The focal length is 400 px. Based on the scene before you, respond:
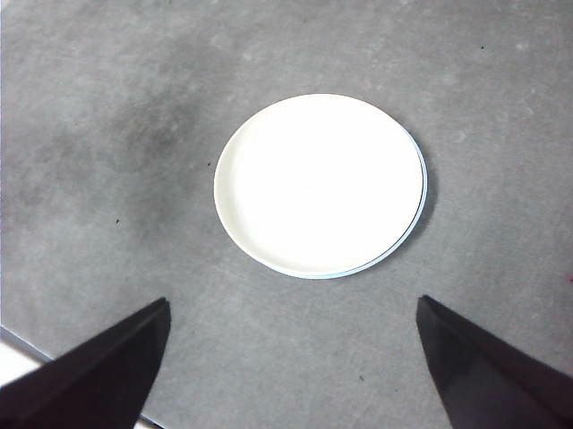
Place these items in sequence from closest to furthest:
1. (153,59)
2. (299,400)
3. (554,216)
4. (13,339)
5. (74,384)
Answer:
(74,384), (299,400), (554,216), (13,339), (153,59)

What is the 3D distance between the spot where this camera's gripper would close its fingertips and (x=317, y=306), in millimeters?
256

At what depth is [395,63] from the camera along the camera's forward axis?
1.570 feet

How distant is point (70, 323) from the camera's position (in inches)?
16.37

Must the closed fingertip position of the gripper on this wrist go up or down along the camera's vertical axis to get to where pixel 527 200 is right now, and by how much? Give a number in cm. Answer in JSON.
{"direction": "up", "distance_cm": 4.1}

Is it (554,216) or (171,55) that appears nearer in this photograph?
(554,216)

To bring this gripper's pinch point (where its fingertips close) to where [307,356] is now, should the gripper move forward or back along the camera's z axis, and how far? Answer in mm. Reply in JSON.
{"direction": "forward", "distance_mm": 231}

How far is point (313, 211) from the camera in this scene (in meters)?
0.410

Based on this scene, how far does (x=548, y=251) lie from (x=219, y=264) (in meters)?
0.302

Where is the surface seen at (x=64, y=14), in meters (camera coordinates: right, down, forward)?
(-0.380, -0.330, 0.669)

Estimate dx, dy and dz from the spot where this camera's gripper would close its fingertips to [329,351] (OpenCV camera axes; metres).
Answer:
(0.030, 0.091, 0.229)

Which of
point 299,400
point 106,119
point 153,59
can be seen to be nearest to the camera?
point 299,400

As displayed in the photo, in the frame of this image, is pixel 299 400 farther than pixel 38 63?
No

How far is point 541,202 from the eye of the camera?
371mm

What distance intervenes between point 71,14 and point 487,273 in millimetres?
726

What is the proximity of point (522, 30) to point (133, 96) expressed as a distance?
0.485m

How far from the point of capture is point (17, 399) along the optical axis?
0.234 feet

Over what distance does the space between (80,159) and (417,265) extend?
426 millimetres

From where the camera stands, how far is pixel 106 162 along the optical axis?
502 mm

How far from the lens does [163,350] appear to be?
0.117 meters

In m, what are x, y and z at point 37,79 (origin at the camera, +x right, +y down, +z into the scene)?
(-0.384, -0.202, 0.606)

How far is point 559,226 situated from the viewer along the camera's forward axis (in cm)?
35.8

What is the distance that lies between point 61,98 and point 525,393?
0.653 metres

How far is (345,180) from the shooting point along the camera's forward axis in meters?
0.418

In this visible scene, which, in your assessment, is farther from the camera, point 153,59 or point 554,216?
point 153,59

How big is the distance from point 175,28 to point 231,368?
19.04 inches

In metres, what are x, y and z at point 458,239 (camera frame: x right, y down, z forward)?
(0.152, 0.024, 0.372)
